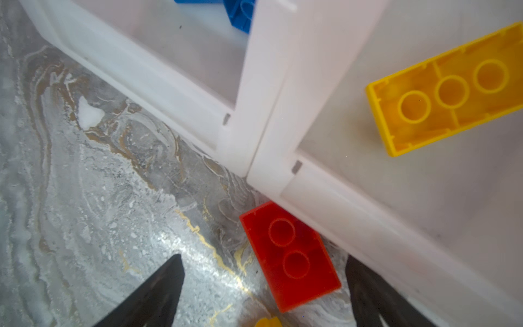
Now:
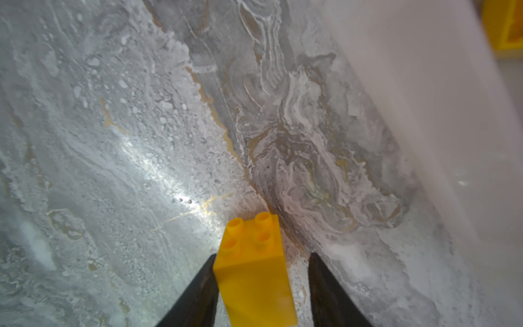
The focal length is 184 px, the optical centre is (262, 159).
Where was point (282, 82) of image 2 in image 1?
[247, 199]
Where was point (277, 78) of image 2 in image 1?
[243, 197]
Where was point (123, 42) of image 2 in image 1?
[131, 206]
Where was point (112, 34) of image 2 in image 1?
[123, 203]
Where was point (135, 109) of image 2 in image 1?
[144, 252]
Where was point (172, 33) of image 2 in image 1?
[161, 190]
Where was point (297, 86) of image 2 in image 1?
[260, 198]
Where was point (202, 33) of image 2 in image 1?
[181, 183]
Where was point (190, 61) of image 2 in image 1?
[177, 205]
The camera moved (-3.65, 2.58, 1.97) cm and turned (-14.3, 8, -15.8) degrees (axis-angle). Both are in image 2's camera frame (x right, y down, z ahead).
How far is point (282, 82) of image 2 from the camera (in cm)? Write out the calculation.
Same point in image 1: (247, 199)
Lens distortion: small
Without the rotation = (247, 199) rotated by (14.3, -8, 15.8) degrees = (217, 144)
Disparity in x = 217 - 282 = -65 px
Pixels from centre = 217 - 262 = -45 px
Depth = (focal length * move right - pixels from centre * move ahead) / disparity = (184 * (-3.65) - (-45) * 1.97) / (-65) = (-671.6 - (-88.65)) / (-65) = -582.95 / (-65) = 9.0 cm
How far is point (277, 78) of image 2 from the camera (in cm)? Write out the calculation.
Same point in image 1: (243, 197)
Lens distortion: small
Without the rotation = (243, 197) rotated by (14.3, -8, 15.8) degrees = (214, 141)
Disparity in x = 214 - 277 = -63 px
Pixels from centre = 214 - 262 = -48 px
Depth = (focal length * move right - pixels from centre * move ahead) / disparity = (184 * (-3.65) - (-48) * 1.97) / (-63) = (-671.6 - (-94.56)) / (-63) = -577.04 / (-63) = 9.2 cm
